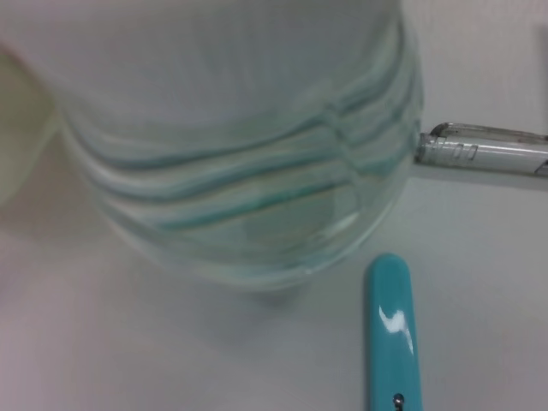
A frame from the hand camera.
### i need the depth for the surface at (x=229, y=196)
Roughly 191 mm.

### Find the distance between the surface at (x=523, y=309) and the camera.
195 mm, roughly.

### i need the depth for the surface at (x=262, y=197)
It's 190 mm away.

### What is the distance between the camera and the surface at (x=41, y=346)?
202 mm, roughly.

